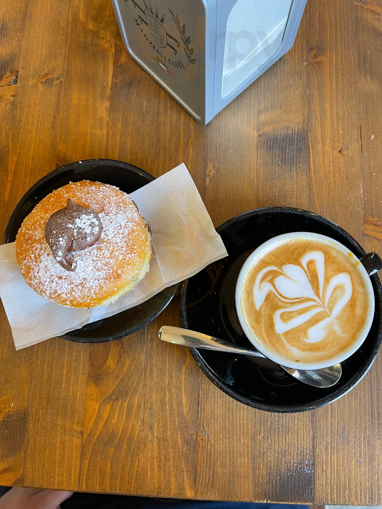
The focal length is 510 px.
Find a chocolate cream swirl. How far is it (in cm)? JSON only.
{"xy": [72, 231], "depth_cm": 33.5}
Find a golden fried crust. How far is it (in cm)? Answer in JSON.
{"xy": [93, 260], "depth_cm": 34.8}
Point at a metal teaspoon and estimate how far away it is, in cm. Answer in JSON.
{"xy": [225, 346], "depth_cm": 36.3}
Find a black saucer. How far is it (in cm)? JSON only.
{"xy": [125, 183], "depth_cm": 39.3}
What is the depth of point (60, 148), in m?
0.424
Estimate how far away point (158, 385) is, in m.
0.391
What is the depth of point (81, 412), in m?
0.390
